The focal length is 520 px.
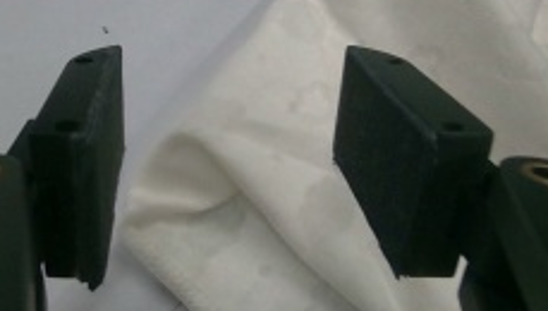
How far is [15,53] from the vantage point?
15.0 cm

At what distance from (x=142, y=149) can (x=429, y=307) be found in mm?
89

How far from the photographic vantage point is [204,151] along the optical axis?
0.145m

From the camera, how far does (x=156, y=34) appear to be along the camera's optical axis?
166mm

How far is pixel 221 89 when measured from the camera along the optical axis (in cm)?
15.7

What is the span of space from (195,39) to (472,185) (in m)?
0.109

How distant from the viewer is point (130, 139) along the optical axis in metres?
0.150

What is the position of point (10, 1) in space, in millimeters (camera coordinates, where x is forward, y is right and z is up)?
(156, -85, 50)

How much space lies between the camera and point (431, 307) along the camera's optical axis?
14.4cm

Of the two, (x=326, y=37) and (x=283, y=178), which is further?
(x=326, y=37)

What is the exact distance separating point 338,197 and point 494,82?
73mm

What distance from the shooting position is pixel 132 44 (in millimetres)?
162

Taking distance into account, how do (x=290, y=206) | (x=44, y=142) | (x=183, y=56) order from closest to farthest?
(x=44, y=142) → (x=290, y=206) → (x=183, y=56)

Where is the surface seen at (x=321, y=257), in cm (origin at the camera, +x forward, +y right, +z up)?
(14.3, 1.2, -2.7)

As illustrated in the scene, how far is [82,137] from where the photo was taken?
0.078 meters

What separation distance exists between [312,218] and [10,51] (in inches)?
4.09

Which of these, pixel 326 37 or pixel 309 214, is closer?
pixel 309 214

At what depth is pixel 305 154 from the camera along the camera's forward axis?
153 mm

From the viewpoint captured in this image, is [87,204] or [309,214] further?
[309,214]

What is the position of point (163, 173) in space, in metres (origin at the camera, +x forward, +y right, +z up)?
(0.145, -0.031, -0.005)

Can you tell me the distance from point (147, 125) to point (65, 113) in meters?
0.070

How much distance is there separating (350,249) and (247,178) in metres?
0.033

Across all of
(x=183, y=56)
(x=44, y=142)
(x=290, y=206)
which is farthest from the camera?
(x=183, y=56)
